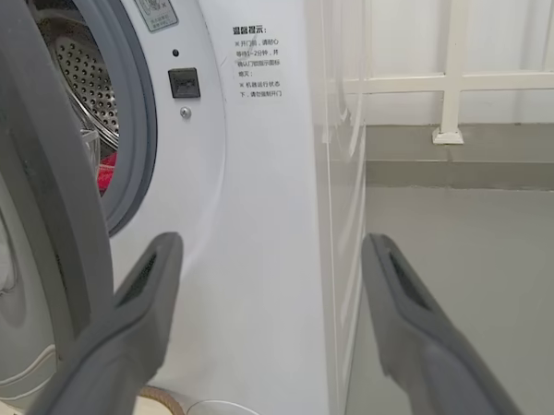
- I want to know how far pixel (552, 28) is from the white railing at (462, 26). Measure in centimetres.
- Around 22.0 centimeters, point to point.
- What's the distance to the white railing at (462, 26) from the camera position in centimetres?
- It's roughly 112.4 centimeters from the lens.
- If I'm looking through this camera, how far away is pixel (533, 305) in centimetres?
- Depth: 76.9 centimeters.
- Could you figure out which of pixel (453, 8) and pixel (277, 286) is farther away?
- Pixel (453, 8).
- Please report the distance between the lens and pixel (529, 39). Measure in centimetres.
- Approximately 117.5 centimeters.
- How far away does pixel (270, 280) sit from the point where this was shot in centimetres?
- It's about 38.7 centimeters away.
